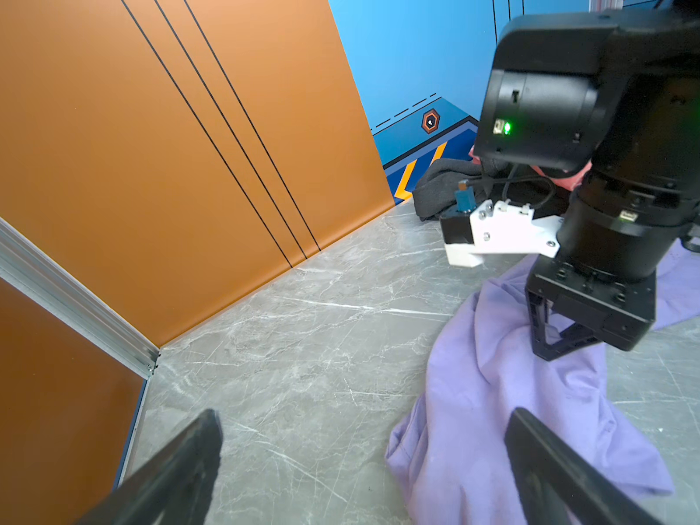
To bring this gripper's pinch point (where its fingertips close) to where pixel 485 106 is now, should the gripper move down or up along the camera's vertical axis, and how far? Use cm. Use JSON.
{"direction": "up", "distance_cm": 12.9}

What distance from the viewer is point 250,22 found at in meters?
0.462

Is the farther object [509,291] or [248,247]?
[248,247]

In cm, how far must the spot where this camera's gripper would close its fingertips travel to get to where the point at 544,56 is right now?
17.5

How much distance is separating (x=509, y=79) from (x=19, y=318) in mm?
670

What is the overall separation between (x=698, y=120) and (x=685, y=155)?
0.014m

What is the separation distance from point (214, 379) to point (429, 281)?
14.55 inches

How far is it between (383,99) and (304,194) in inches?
9.29

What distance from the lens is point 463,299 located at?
1.300 ft

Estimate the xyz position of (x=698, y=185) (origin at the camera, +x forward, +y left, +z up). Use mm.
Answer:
(133, -171, 35)

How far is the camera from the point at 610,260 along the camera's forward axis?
169mm

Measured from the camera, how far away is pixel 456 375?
0.291 meters

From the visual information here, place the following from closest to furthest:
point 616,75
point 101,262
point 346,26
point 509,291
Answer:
point 616,75
point 509,291
point 346,26
point 101,262

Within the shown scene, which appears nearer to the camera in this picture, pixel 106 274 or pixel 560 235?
pixel 560 235

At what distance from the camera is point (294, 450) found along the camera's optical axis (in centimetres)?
34.8

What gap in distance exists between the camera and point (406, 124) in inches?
24.08

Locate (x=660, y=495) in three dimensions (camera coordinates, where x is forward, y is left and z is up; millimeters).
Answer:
(202, -225, -157)

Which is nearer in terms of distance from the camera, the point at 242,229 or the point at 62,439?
the point at 62,439

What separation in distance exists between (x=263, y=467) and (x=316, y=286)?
10.78 inches

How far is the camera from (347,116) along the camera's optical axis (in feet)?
1.862

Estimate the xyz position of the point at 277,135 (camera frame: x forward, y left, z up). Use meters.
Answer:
(0.545, 0.131, 0.217)

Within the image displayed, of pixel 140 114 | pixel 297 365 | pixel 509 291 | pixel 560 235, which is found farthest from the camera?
pixel 140 114

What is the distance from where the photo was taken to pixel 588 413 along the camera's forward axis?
222 millimetres

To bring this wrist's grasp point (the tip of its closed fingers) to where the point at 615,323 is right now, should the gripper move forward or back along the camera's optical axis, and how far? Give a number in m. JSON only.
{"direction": "forward", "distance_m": 0.069}

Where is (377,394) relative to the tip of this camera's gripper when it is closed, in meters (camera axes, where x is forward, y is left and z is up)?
(0.257, -0.029, -0.097)

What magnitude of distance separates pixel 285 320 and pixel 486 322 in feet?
1.099

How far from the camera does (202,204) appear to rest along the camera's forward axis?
557mm
